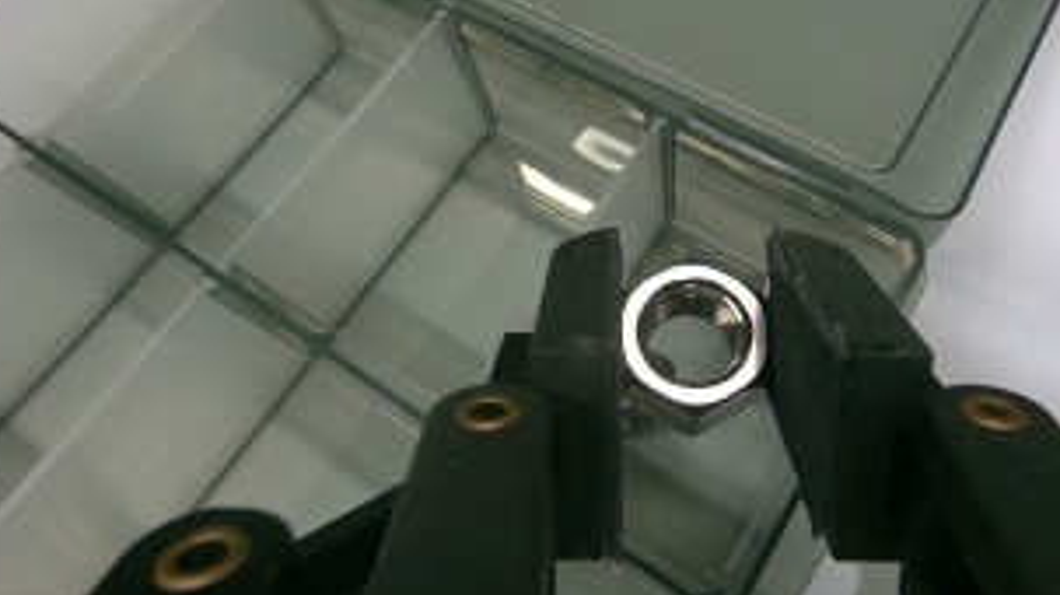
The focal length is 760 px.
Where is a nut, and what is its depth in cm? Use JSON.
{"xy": [697, 292], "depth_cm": 10.7}
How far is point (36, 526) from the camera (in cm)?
11.7
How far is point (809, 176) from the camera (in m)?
0.130
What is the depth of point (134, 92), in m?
0.149
